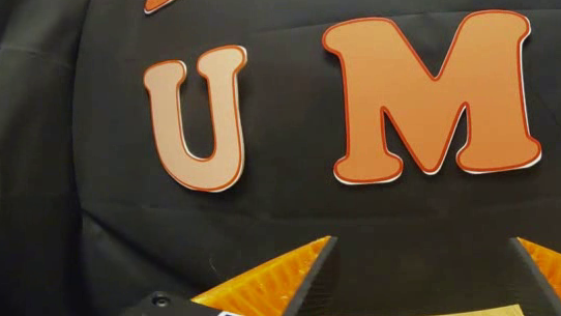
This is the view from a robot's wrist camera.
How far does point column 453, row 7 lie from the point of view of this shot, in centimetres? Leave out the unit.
38
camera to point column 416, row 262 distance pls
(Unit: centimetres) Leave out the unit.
47
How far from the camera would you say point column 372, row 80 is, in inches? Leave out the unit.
17
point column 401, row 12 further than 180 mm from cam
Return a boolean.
True
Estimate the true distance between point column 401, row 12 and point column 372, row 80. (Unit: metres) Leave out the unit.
0.12
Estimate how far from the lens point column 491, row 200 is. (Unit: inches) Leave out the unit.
16
